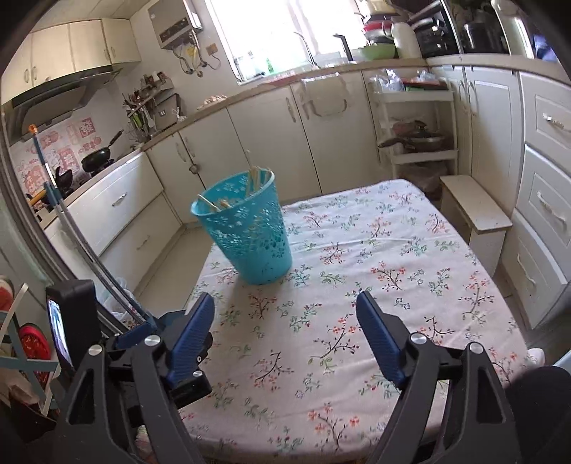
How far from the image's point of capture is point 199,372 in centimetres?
12.7

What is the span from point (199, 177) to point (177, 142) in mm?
287

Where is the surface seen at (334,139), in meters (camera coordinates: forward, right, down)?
(1.059, 0.257, -0.527)

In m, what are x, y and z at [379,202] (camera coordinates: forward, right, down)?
(0.442, 0.204, -0.081)

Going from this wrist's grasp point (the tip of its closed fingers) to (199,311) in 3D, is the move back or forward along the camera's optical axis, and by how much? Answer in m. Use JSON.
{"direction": "back", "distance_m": 0.034}

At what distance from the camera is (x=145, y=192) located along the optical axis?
1.250m

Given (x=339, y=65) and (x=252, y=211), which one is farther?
(x=339, y=65)

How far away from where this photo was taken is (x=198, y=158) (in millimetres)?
1248

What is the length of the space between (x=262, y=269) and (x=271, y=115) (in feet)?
3.227

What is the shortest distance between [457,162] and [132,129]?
245.6cm

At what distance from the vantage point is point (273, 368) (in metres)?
0.239

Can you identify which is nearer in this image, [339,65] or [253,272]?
[253,272]

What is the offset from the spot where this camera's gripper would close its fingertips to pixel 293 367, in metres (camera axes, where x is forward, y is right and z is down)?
(0.106, 0.008, 0.118)

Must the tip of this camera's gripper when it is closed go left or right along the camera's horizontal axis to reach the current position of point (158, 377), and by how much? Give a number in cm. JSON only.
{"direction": "left", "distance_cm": 4.3}

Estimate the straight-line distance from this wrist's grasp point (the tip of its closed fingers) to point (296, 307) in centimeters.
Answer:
19.1

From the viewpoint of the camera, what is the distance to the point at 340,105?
2.793ft

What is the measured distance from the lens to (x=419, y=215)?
1.196ft

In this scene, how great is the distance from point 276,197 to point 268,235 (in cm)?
5.7

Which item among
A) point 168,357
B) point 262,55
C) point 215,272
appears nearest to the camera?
point 168,357

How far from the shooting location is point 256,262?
330 millimetres

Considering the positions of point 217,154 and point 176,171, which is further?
point 176,171

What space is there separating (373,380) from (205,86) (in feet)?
6.486

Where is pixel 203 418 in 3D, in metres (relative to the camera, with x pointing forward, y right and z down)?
(0.193, -0.103, 0.224)

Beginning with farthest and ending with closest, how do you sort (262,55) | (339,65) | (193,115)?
1. (262,55)
2. (193,115)
3. (339,65)

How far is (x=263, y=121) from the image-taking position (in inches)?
41.56

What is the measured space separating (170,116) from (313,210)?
1671 mm

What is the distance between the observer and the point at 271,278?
360 mm
